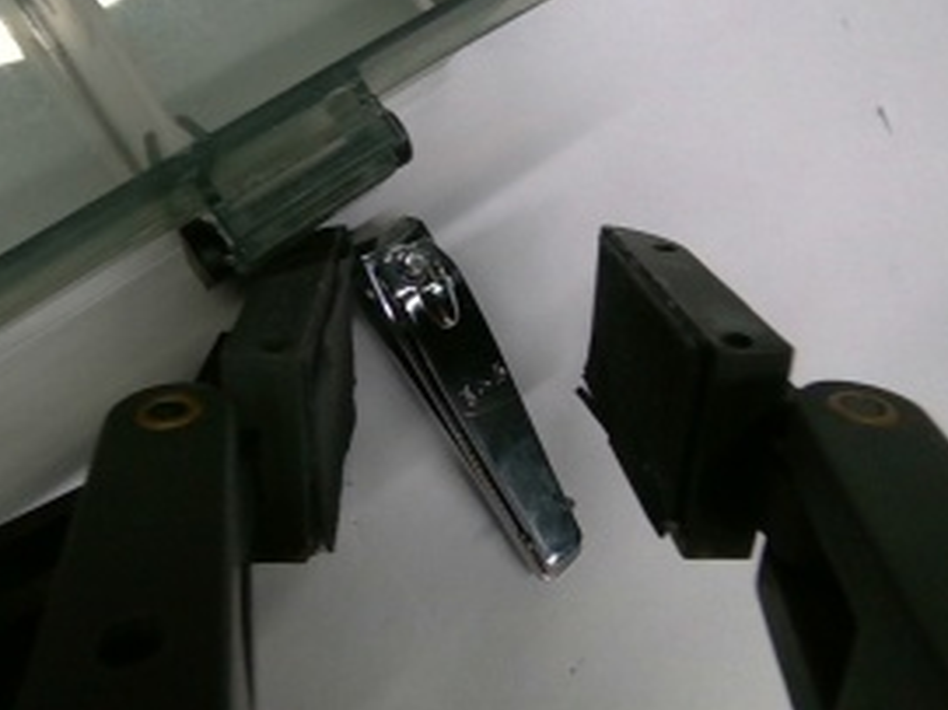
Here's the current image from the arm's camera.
<question>Determine whether the silver nail clipper is wider than 2.9 cm.</question>
<answer>no</answer>
<question>What's the camera depth reading for the silver nail clipper (cm)?</question>
<answer>10.9</answer>
